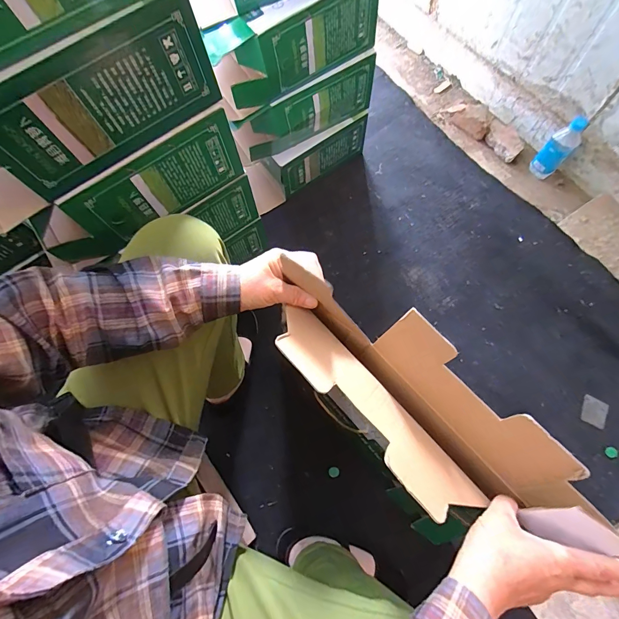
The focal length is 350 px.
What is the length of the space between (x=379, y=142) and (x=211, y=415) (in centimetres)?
88.0

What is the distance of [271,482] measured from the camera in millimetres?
722

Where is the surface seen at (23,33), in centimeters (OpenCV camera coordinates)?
(-26.7, -25.7, 32.5)

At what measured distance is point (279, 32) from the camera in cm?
61.5

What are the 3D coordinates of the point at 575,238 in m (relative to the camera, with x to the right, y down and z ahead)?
(0.650, -0.175, 0.852)

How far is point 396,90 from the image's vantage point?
1.098m

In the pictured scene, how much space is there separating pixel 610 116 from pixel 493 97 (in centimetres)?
32.0

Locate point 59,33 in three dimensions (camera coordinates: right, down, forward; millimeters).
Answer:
(-244, -269, 340)

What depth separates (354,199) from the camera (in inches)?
37.28

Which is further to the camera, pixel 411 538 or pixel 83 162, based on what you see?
pixel 411 538

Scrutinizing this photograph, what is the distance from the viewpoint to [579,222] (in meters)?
0.867

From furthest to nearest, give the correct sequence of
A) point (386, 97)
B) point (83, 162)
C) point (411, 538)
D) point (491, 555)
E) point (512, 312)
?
point (386, 97)
point (512, 312)
point (411, 538)
point (83, 162)
point (491, 555)

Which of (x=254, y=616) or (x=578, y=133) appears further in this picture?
(x=578, y=133)

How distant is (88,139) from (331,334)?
37.6 centimetres

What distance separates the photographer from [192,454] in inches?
17.42

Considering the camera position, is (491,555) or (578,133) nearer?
(491,555)

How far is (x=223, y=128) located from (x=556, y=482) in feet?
1.968

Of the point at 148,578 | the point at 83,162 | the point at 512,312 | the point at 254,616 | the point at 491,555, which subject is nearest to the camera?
the point at 148,578

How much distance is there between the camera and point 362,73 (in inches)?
30.75

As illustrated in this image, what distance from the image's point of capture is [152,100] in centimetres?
43.4

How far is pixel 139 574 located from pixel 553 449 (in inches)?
13.97

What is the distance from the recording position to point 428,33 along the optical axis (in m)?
1.106

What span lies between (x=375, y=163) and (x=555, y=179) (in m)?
0.507
